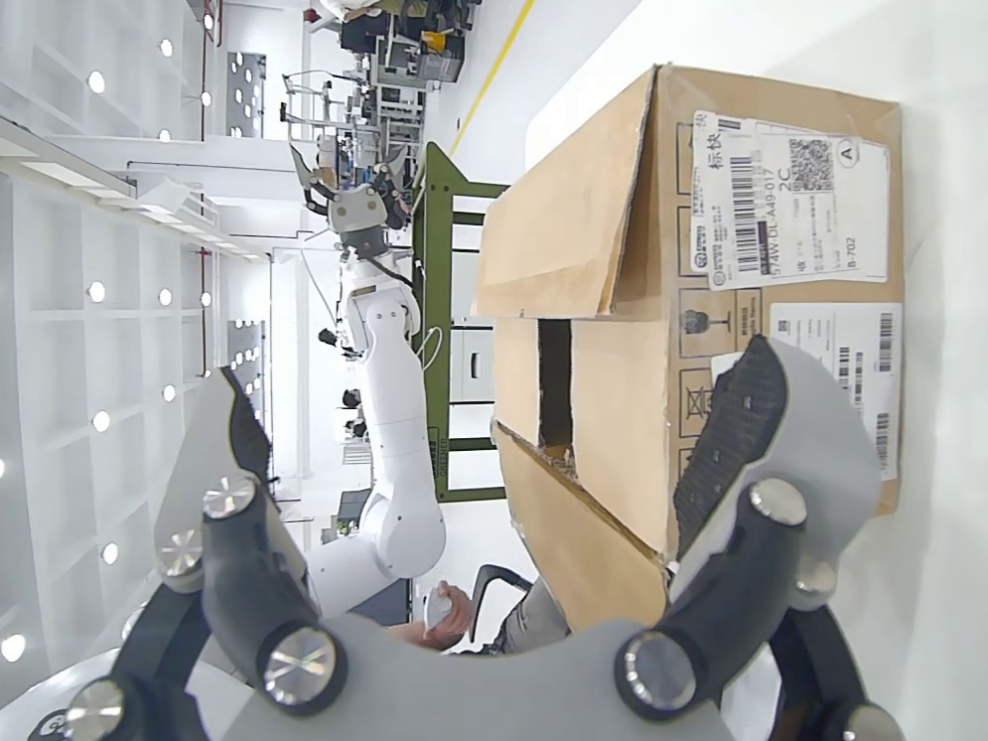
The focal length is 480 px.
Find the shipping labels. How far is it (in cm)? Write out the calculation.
Position in the image: (783, 204)
Edges: (788, 283), (792, 126)
Apparent size = sqrt((792 - 788)**2 + (283 - 126)**2) = 157 px
Physical size ~ 7.9 cm
Depth = focal length * physical size / apparent size = 480 * 7.9 / 157 = 24.2 cm
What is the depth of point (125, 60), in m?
5.08
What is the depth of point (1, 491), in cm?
399.4
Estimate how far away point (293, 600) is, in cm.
6.5
